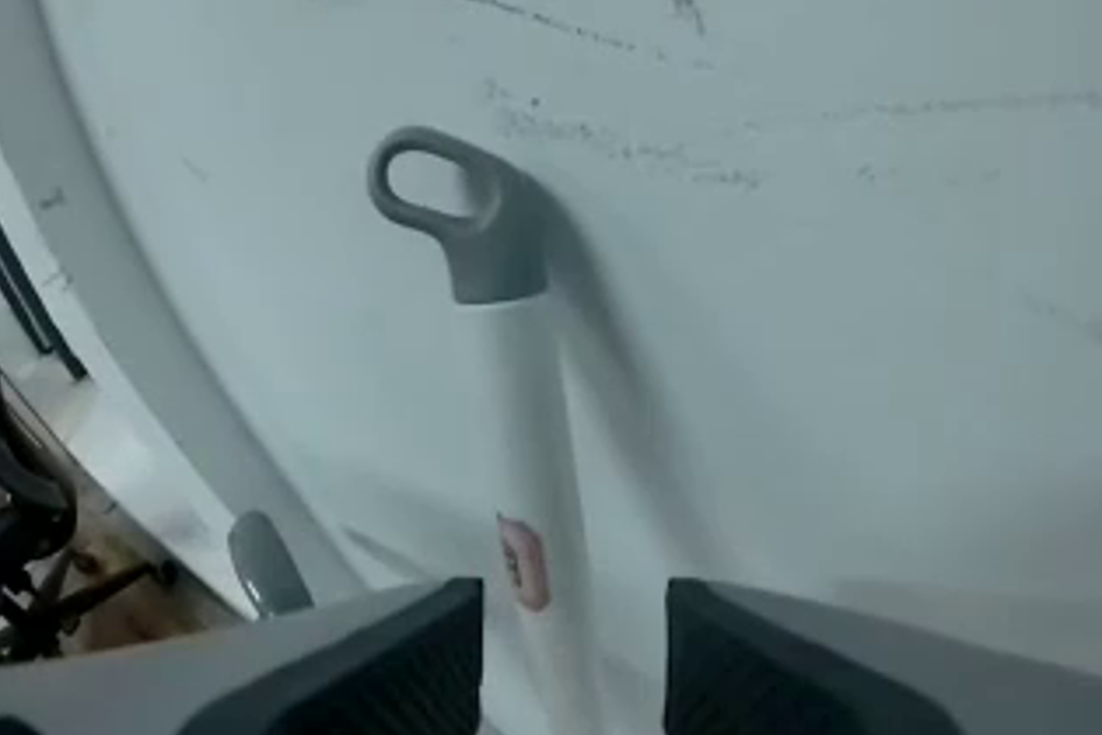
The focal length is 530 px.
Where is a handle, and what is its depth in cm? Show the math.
Pixel: (495, 250)
Opposite edges: (396, 129), (540, 292)
Apparent size = √((540 − 396)² + (292 − 129)²) = 217 px
Actual size ≈ 4.8 cm
Depth = focal length × actual size / apparent size = 530 × 4.8 / 217 = 11.7 cm
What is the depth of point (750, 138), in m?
0.086
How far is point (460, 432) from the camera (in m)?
0.184
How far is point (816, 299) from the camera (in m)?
0.097
